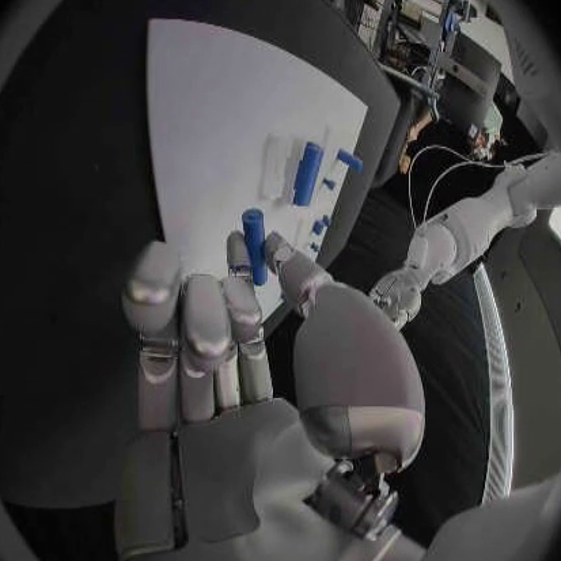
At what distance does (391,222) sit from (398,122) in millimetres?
1185

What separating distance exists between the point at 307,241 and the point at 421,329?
4.503 ft

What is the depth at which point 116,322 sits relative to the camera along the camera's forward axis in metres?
0.117

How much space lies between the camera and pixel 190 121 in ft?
0.322

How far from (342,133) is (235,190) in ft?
0.737

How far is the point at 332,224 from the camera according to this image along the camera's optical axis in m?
0.505

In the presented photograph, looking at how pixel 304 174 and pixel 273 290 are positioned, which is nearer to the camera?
pixel 304 174

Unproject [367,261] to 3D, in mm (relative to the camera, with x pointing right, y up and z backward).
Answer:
(734, 135, -1448)

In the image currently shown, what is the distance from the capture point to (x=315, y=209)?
1.094ft

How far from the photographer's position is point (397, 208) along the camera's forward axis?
2.342m

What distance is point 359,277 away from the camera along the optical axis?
1318 mm

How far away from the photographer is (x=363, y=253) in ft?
4.900

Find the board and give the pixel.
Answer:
[215, 93]

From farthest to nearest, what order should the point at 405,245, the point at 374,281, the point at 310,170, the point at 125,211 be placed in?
1. the point at 405,245
2. the point at 374,281
3. the point at 310,170
4. the point at 125,211

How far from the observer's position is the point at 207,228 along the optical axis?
6.32 inches

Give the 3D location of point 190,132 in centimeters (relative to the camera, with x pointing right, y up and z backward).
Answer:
(-6.1, 8.4, -10.2)

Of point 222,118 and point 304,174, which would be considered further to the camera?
point 304,174

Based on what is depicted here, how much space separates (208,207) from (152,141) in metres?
0.069
